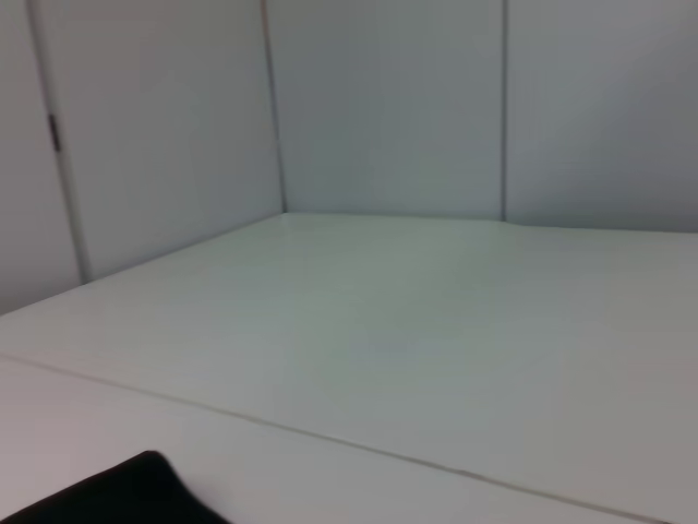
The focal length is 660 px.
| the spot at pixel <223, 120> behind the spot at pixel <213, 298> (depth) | 28 cm. |
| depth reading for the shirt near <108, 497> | 38 cm. |
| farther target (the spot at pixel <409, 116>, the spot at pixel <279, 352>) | The spot at pixel <409, 116>. |
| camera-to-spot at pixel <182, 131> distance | 98 cm. |
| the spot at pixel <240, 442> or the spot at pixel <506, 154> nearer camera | The spot at pixel <240, 442>. |
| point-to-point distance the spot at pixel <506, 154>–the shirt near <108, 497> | 73 cm. |
